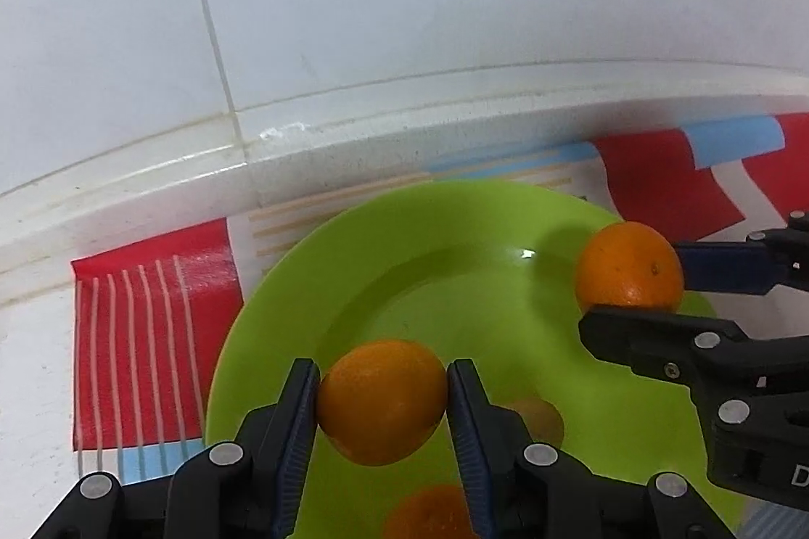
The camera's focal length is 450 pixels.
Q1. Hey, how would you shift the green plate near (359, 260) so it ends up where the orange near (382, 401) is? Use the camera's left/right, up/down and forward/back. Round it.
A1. Right by 0 inches, down by 1 inch, back by 3 inches

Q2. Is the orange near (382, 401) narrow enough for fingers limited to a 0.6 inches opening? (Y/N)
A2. N

